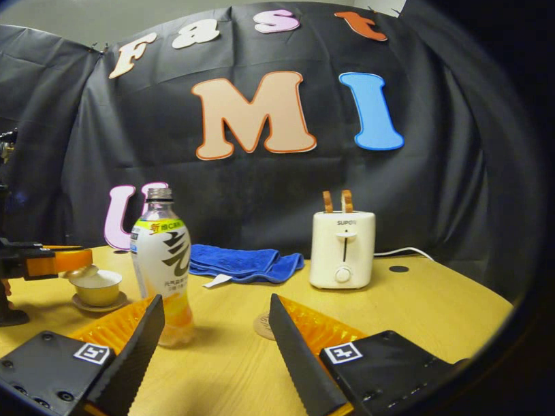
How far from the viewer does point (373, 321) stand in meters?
0.285

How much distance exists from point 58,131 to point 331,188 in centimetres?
138.0

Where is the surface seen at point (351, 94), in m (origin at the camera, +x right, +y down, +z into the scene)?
(0.271, -0.412, 0.613)

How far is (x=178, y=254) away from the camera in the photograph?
0.668 ft

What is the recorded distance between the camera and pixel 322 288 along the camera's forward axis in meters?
0.442

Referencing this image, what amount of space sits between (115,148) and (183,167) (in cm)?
38.1

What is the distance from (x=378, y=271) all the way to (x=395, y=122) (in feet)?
1.652

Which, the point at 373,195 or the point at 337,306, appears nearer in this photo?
the point at 337,306

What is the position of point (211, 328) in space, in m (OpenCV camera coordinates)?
(-0.085, 0.204, 0.269)

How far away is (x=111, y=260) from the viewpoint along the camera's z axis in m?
0.529

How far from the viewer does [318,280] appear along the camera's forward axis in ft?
1.415

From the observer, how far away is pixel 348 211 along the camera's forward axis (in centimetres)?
50.0

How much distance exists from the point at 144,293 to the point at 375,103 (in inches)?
31.34

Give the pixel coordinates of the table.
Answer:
(437, 293)

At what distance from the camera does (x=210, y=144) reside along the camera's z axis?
2.235 feet

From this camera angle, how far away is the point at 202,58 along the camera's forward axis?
658mm

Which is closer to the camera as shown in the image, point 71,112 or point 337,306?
point 337,306

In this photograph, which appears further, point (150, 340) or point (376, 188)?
point (376, 188)
